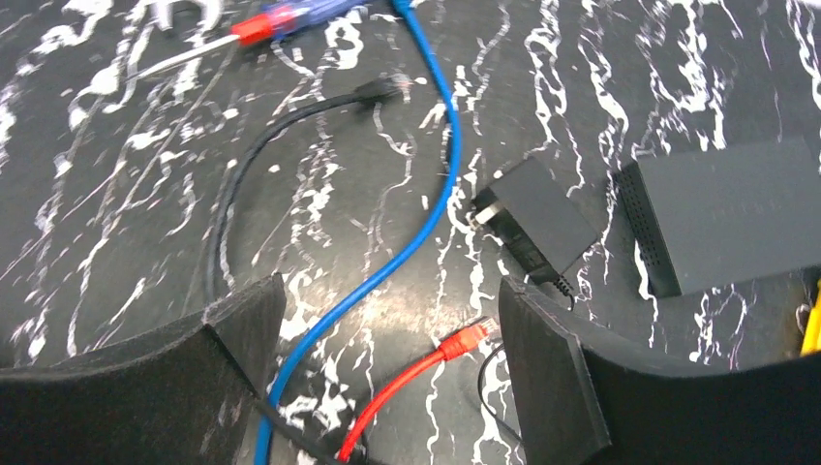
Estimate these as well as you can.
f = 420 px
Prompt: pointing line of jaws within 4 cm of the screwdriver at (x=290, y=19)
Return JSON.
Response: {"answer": false}

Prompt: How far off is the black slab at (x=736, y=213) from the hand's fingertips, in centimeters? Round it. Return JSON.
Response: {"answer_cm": 29}

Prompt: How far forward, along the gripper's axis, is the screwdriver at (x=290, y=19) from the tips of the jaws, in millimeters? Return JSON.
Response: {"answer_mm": 218}

